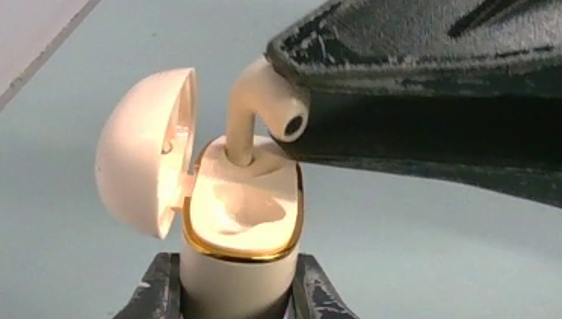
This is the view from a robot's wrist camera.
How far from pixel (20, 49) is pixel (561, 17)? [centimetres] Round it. approximately 69cm
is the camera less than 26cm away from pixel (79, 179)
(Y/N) N
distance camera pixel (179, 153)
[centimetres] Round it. approximately 12cm
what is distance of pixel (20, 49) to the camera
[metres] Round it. approximately 0.72m
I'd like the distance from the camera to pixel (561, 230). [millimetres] approximately 520mm
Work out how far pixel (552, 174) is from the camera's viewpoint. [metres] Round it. approximately 0.15m
